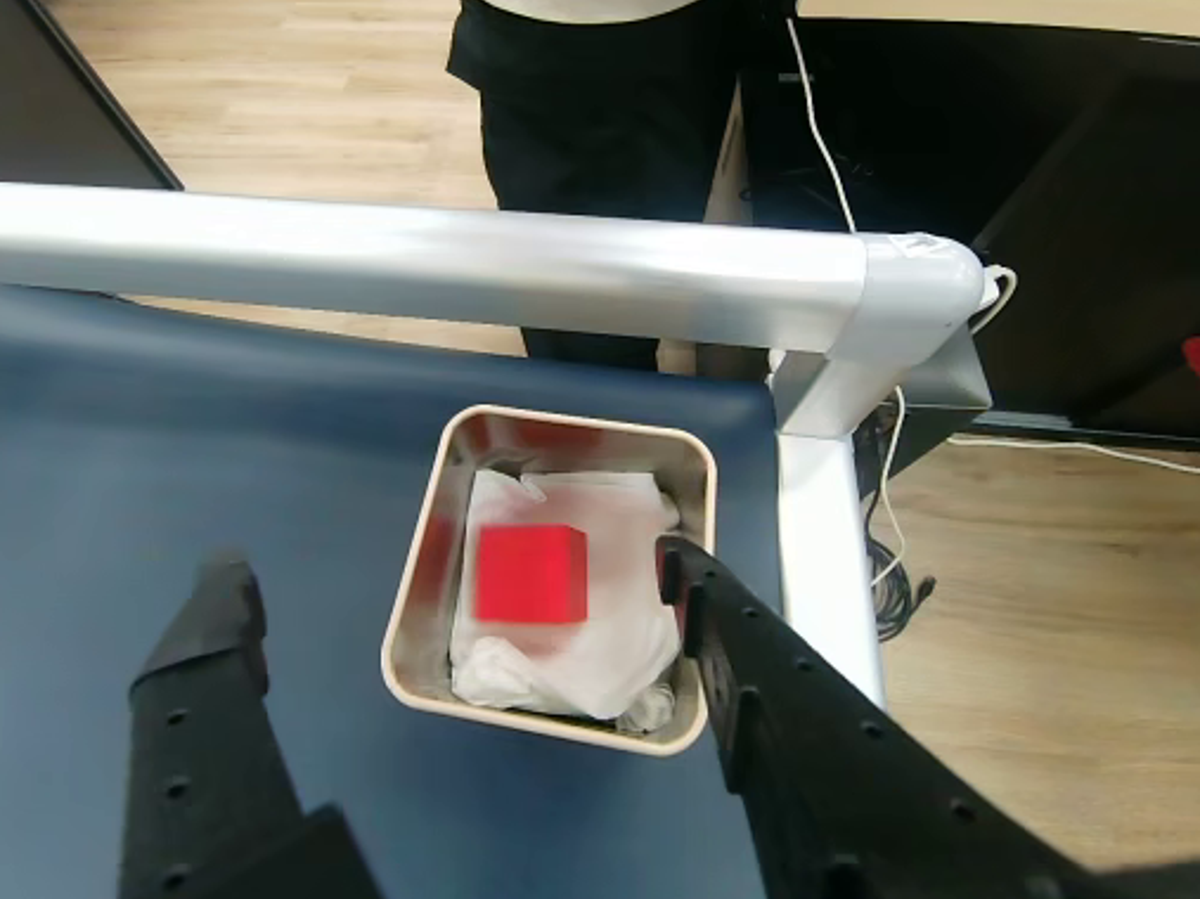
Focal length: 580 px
Is the red cube near (531, 566) more than 1.8 centimetres wide?
Yes.
Hey, the place where the red cube near (531, 566) is: how would the box near (505, 441) have to move to get there, in the camera's left/right, up/down and forward/back?
Right 0.8 centimetres, down 3.5 centimetres, back 1.1 centimetres.
